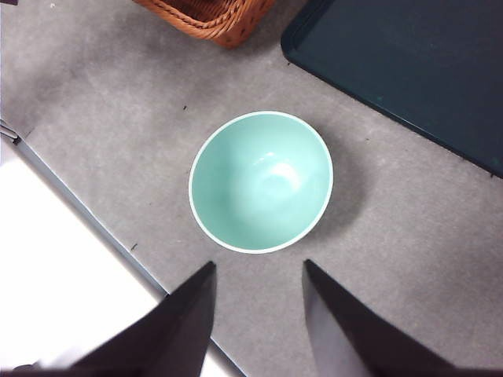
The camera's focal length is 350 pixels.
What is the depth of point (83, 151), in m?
0.412
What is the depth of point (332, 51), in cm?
35.9
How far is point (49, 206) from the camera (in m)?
0.401
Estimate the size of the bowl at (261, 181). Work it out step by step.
Physical span ≈ 12.2 cm
Edge pixels: (189, 182), (332, 182)
Span in the image = 332 - 189 = 143 px
